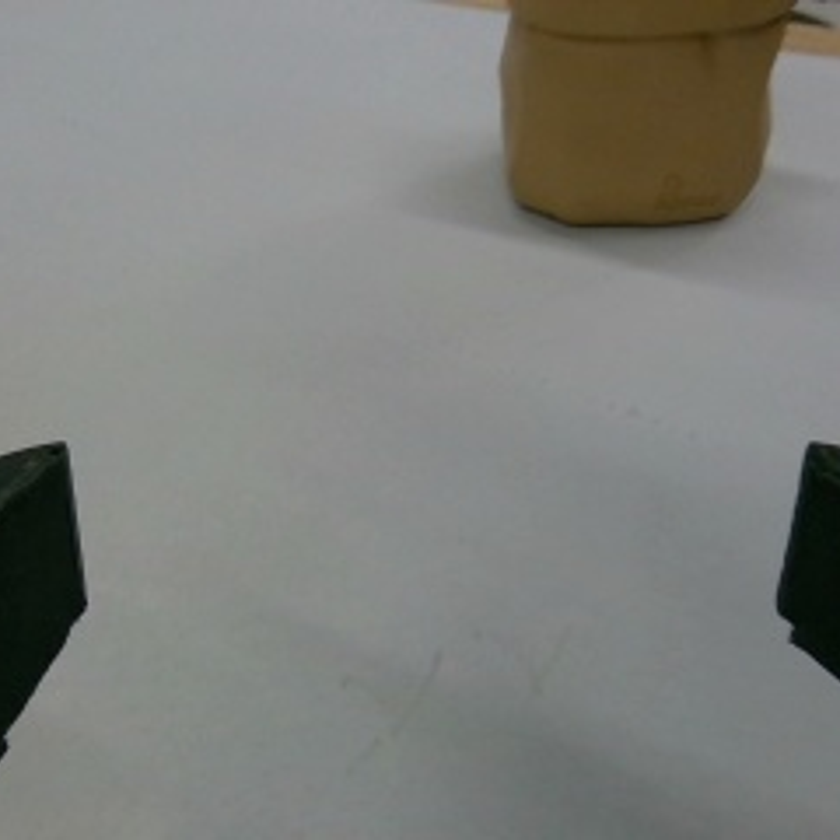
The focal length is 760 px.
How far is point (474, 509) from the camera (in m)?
0.164
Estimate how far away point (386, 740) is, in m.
0.131
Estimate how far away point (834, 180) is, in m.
0.248
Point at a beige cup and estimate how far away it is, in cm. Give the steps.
Position in the image: (631, 75)
Edge pixels: (505, 112), (768, 112)
Span in pixels = 768 − 505 = 263 px
True span ≈ 7.3 cm
Depth = focal length × true span / span in pixels = 760 × 7.3 / 263 = 21.1 cm
